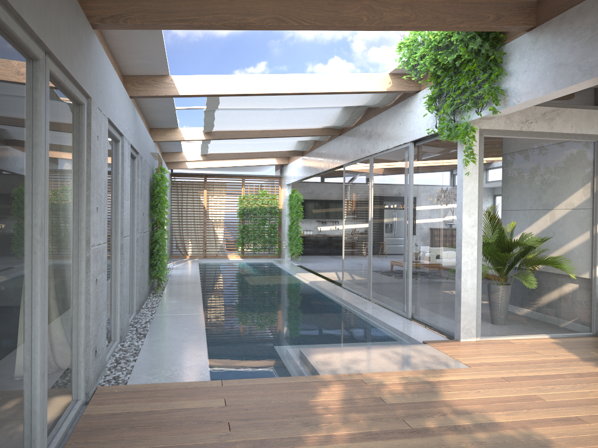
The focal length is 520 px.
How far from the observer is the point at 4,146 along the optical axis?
2507mm

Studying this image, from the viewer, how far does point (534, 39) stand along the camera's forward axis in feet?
16.6

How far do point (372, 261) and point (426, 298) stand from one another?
214 cm

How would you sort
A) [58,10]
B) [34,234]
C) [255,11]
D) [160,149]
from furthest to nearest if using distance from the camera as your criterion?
[160,149] → [255,11] → [58,10] → [34,234]

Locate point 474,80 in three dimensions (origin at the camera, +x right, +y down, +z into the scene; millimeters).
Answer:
(2024, -1654, 5973)

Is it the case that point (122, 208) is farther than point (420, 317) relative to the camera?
No

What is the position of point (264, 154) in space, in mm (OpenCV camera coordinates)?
(-1052, -2112, 15675)

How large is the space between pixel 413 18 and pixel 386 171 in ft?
14.1

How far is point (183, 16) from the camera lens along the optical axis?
441 centimetres

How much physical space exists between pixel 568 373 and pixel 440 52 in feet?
12.2

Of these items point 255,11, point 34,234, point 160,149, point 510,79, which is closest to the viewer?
point 34,234

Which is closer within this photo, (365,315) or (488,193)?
(488,193)

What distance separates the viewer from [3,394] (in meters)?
2.52

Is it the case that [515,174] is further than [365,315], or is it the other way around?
[365,315]

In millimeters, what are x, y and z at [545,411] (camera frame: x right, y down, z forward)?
(1950, 1488, 4104)

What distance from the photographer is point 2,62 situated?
2467 mm

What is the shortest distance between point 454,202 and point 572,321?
2.21 metres

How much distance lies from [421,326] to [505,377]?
8.11 ft

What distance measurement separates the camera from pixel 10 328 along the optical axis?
8.54 feet

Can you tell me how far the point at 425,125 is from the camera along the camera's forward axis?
745cm

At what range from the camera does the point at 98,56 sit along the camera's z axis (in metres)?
4.50

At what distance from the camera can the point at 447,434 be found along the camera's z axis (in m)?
3.64

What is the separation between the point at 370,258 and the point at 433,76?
3.93 meters
